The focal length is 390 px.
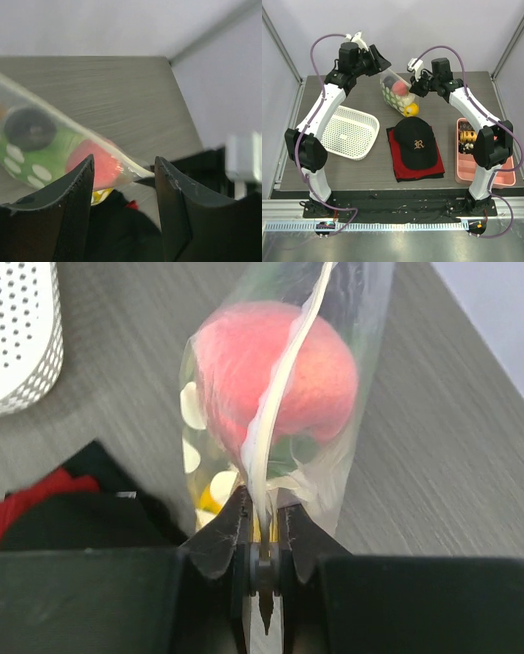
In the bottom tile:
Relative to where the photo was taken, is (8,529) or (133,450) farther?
(133,450)

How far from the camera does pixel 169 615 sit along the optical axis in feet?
0.125

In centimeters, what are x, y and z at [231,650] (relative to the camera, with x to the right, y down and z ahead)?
(-0.6, 3.7, 7.3)

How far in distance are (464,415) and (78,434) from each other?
375 millimetres

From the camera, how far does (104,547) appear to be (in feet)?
0.773

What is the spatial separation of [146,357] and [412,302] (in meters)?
0.279

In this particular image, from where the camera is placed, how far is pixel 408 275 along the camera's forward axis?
405 millimetres

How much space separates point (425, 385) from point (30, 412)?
0.377m

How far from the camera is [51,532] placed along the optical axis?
0.768ft

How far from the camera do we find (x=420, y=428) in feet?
1.248

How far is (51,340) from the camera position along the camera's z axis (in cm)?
27.5

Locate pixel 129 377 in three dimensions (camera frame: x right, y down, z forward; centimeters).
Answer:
(-12.2, -7.5, 35.9)

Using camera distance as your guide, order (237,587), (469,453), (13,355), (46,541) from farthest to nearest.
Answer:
(469,453) → (13,355) → (46,541) → (237,587)

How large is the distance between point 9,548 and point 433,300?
437mm

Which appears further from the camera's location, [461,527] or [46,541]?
[461,527]

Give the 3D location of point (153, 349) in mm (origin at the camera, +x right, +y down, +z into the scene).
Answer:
(-103, -102, 365)

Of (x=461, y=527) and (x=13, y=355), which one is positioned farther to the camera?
(x=461, y=527)

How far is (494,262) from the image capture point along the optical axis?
0.351 metres

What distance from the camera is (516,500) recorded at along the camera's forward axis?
1.246 ft

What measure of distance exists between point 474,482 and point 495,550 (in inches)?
2.71

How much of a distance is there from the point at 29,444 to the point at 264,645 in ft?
0.886

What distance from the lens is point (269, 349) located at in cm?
14.6

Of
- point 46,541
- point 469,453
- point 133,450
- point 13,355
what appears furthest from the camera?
point 469,453
